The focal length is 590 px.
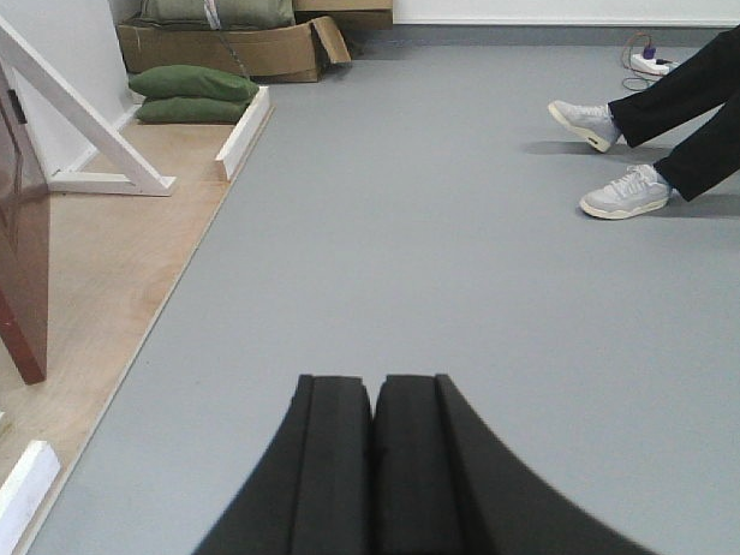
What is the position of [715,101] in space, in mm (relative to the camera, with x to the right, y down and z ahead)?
(1093, -559, 1882)

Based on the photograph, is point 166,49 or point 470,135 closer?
point 470,135

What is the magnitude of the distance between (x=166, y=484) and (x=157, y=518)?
0.066m

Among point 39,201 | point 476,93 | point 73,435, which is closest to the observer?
point 73,435

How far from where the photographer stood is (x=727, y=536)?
1017mm

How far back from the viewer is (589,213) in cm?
179.6

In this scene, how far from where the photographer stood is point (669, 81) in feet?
6.272

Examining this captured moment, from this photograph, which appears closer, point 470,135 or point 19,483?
point 19,483

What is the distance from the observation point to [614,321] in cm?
144.1

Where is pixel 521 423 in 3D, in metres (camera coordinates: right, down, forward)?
(0.305, 0.293, 1.208)

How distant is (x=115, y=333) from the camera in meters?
1.422

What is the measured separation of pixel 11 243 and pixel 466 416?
4.752 feet

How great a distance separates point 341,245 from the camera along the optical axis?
1709 mm

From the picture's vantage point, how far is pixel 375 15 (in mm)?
2773

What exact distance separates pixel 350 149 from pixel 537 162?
2.212 feet

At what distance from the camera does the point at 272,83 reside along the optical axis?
8.958ft

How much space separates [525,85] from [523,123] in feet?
1.326

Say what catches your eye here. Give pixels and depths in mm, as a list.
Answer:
- shoes [620, 192]: 1772 mm
- trousers [697, 88]: 1874 mm
